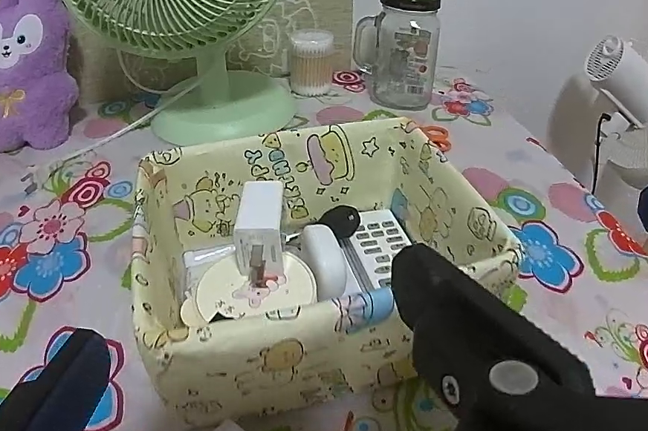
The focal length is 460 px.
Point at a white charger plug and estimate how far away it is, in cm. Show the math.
Pixel: (258, 234)
Endpoints: (258, 181), (258, 286)
Span in the image = 286 - 181 = 105 px
True span: about 6.4 cm
Depth = focal length * true span / span in the image = 460 * 6.4 / 105 = 28.0 cm
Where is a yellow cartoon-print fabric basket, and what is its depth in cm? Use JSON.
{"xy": [287, 362], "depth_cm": 20.1}
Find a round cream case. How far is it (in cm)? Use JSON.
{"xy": [253, 291], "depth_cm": 26.6}
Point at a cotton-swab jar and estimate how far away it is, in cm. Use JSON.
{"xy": [310, 61], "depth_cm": 55.2}
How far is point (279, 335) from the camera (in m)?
0.187
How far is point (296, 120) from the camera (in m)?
0.525
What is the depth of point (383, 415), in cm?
24.6
